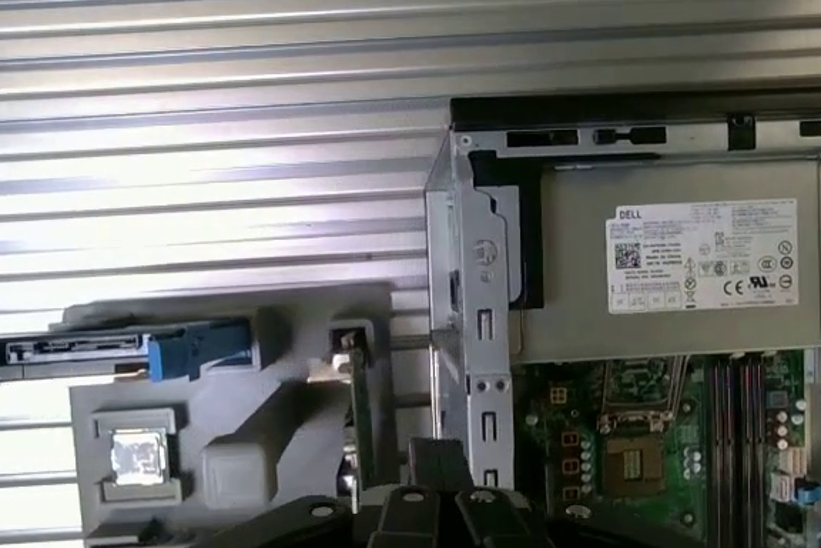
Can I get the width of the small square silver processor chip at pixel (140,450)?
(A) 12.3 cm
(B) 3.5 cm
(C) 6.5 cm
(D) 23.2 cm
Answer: B
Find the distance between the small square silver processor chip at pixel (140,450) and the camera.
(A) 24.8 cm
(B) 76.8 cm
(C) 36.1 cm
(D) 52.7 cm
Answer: C
